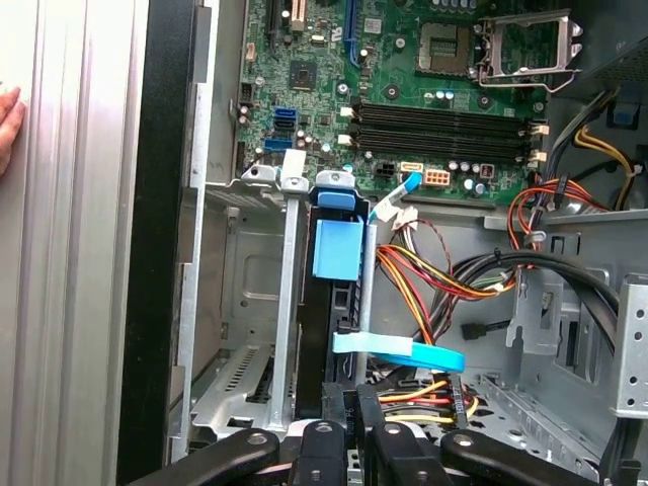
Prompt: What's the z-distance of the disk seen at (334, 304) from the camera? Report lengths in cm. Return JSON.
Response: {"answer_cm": 18.6}

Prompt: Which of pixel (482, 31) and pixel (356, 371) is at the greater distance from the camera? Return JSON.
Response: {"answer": "pixel (482, 31)"}

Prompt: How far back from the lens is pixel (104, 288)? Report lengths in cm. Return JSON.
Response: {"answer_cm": 33.7}

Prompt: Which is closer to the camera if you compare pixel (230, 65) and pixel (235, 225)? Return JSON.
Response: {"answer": "pixel (230, 65)"}

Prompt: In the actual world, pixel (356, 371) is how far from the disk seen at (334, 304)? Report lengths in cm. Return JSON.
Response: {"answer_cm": 3.4}

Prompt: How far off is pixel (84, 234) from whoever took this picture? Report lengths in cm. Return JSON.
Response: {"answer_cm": 33.5}

